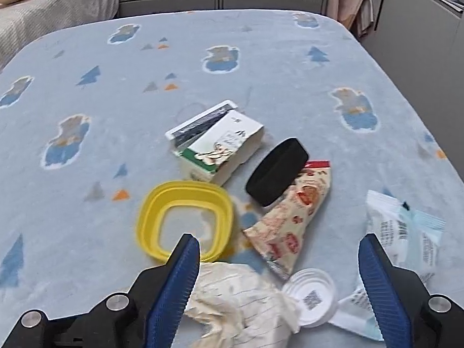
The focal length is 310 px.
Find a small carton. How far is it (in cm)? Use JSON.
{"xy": [210, 159], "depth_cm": 25.5}
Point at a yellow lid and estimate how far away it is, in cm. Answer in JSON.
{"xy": [174, 193], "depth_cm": 25.0}
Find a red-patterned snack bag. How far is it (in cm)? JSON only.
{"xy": [278, 235], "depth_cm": 19.5}
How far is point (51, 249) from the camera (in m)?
0.205
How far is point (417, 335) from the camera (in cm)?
6.6
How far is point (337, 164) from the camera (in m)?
0.304
